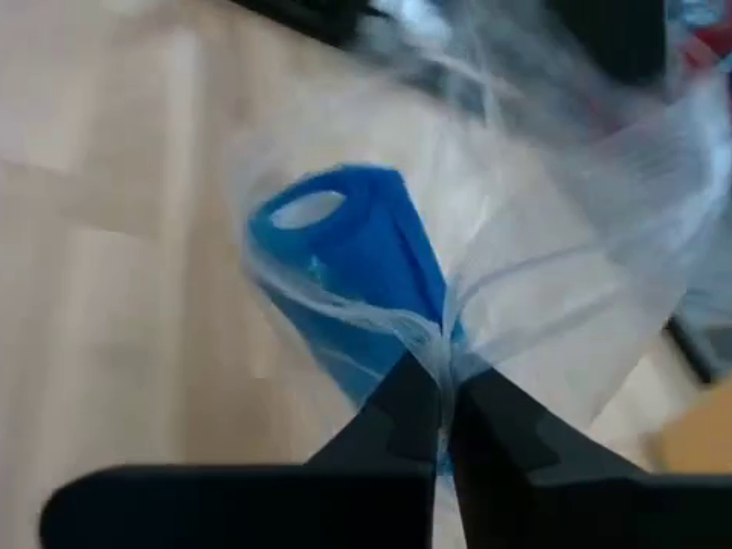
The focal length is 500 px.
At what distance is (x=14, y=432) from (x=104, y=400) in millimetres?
31

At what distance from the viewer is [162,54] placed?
38.8 cm

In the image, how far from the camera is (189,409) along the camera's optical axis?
22.6cm

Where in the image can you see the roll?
(356, 267)

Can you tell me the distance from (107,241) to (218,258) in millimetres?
57

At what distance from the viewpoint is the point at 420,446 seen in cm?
6.2

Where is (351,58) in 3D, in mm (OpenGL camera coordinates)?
(-16, 252, -577)

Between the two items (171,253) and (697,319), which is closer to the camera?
(171,253)

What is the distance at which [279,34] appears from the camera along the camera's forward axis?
1.702ft

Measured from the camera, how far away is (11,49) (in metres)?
0.310

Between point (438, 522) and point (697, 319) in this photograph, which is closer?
point (438, 522)

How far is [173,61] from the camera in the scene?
39.1 centimetres

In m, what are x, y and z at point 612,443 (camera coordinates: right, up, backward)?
(0.190, -0.130, -0.367)

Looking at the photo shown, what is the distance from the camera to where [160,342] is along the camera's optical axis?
0.782 feet

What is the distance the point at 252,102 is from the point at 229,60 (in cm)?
5.6

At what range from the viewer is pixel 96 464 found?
19.3 cm

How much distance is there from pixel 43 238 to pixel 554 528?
26.1 centimetres

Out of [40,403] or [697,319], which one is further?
[697,319]
